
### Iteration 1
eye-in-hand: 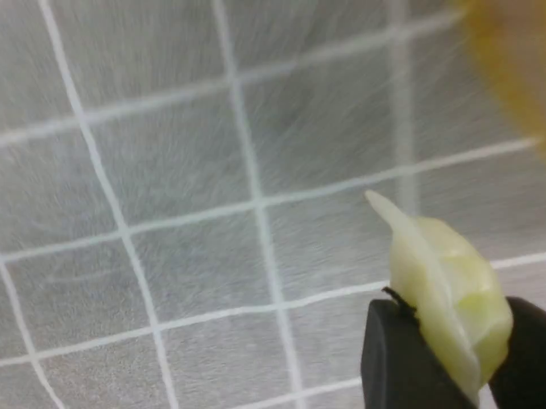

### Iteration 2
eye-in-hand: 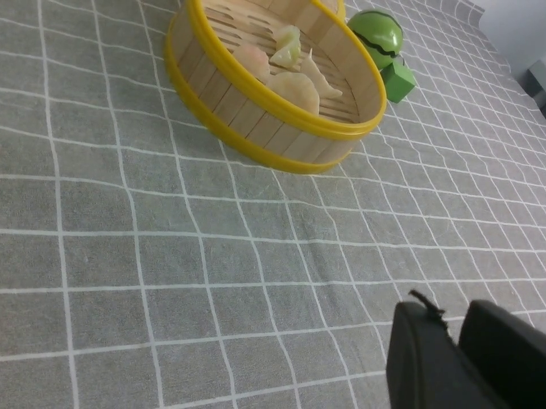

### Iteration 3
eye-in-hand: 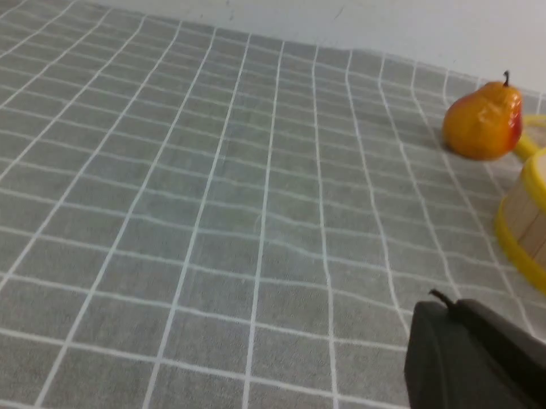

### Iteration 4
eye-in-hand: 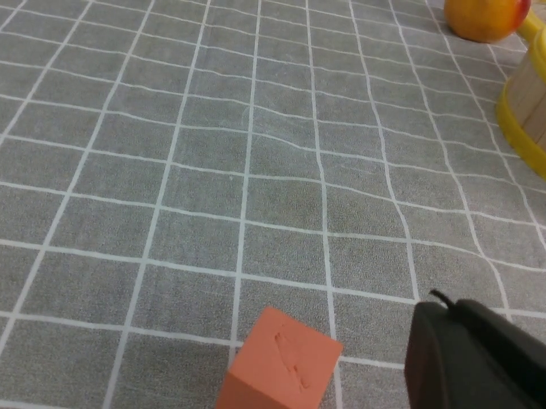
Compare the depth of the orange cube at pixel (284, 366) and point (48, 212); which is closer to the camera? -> orange cube at pixel (284, 366)
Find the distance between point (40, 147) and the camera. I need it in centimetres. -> 28.7
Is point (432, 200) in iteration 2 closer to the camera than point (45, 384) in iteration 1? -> nope
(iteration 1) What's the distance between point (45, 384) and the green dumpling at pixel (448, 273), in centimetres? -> 16.0
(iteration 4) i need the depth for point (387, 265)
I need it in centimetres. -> 28.6
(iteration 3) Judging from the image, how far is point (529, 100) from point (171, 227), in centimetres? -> 65.2
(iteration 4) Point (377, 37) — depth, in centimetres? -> 50.2
